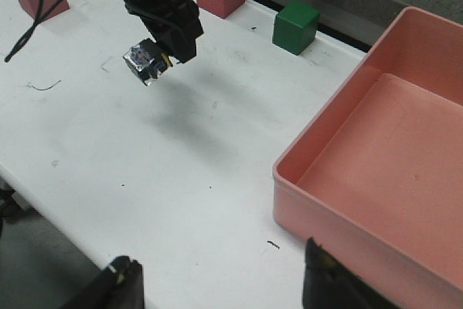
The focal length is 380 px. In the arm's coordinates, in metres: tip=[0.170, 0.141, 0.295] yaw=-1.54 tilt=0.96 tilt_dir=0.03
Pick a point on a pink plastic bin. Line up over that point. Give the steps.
Pink plastic bin: at (369, 180)
Spot straight below the gripper: below the image
Error right in the image: about 0.179 m
Error up in the image: about 0.213 m
Image right, in the arm's axes = (cos(yaw), sin(yaw)) = (cos(-1.54), sin(-1.54)) = (0.031, -1.000)
Image up, in the arm's axes = (-sin(yaw), cos(yaw)) = (1.000, 0.031)
Move = error right * image right + error up * image up = 0.179 * (0.031, -1.000) + 0.213 * (1.000, 0.031) = (0.219, -0.172) m
Goal = tip + move = (0.170, 0.141) + (0.219, -0.172) = (0.389, -0.031) m
Distance to move = sqrt(0.219^2 + (-0.172)^2) = 0.278 m
Lined up to begin with (within 0.02 m)? 0.278 >= 0.02, so no
